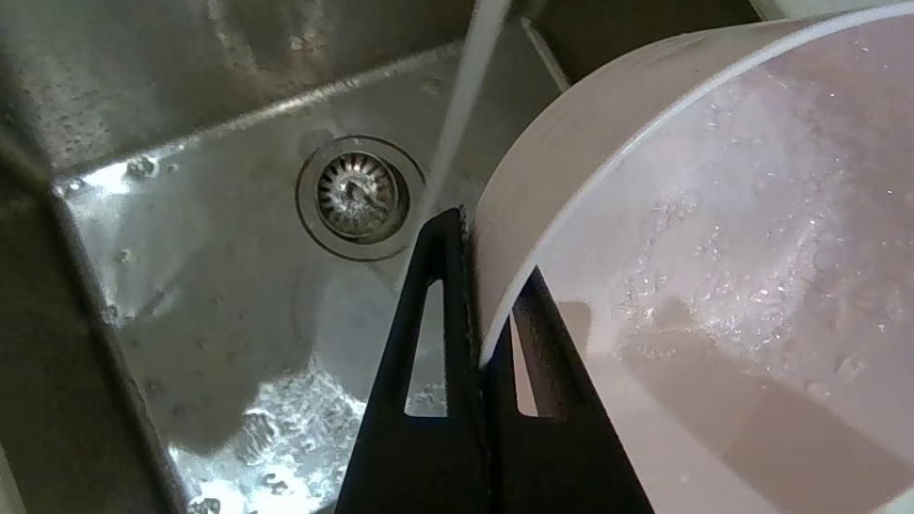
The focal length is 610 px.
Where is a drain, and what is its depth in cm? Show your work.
Location: (360, 175)
Opposite edges: (339, 254), (374, 137)
Size in pixels = √((374 − 339)² + (254 − 137)²) = 122 px
Actual size ≈ 11.4 cm
Distance from the camera = focal length × actual size / size in pixels = 610 × 11.4 / 122 = 57.0 cm
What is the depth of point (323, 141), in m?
0.553
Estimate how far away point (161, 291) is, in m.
0.501
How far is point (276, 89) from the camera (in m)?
0.529
